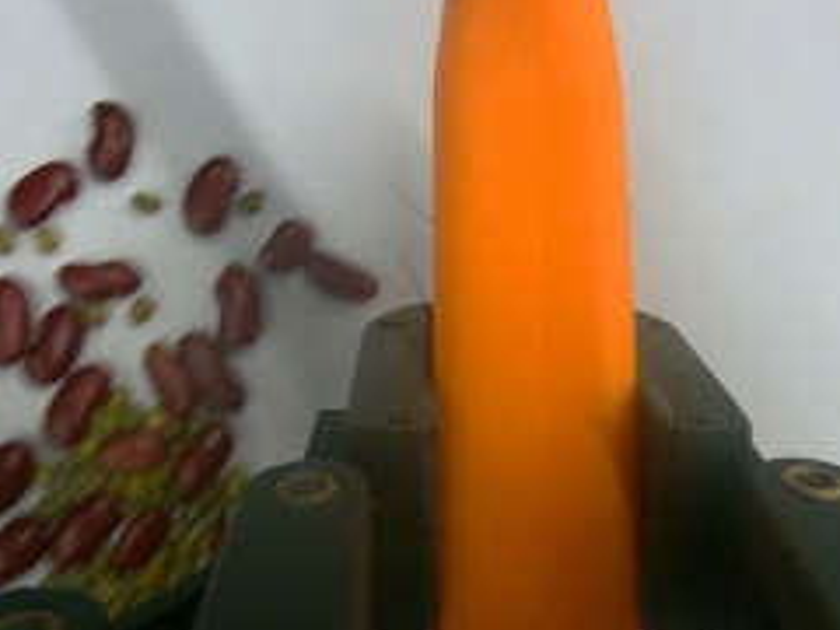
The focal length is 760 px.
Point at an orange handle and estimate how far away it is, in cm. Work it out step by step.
Position in the image: (533, 309)
Endpoints: (435, 379), (635, 376)
Apparent span = √((635 − 435)² + (379 − 376)²) = 200 px
Real span ≈ 1.9 cm
Depth = focal length × real span ÷ apparent span = 760 × 1.9 ÷ 200 = 7.2 cm
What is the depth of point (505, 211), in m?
0.070
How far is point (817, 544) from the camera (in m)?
0.060
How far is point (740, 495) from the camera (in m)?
0.070
